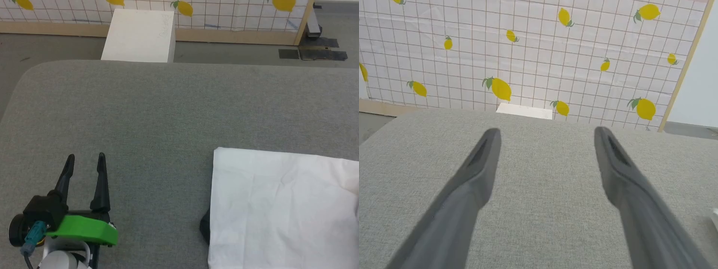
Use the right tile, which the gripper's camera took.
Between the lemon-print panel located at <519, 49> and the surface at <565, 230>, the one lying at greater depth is the lemon-print panel located at <519, 49>.
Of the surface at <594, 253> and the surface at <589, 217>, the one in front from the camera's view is the surface at <594, 253>.
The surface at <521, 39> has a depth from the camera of 33.6 inches.
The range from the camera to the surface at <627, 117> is 39.1 inches.
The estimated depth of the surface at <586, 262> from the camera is 8.9 inches.
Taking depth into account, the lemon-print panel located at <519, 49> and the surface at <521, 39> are 1.5 inches apart.
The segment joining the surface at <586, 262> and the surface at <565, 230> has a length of 1.4 inches.
